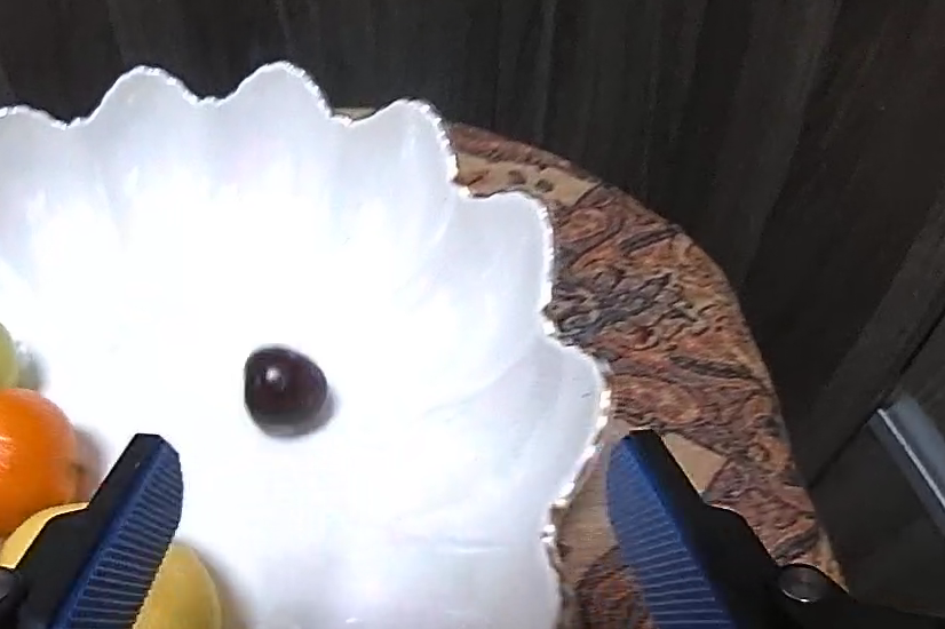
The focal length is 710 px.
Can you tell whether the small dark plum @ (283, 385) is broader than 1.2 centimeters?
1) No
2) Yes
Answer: 2)
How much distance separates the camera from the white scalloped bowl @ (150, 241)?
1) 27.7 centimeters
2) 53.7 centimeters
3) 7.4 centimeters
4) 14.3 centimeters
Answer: 1)
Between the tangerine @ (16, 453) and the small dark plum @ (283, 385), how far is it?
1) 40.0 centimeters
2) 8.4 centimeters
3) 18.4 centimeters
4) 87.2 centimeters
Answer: 2)
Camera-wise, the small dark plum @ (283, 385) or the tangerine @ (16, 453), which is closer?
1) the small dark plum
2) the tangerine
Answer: 2)
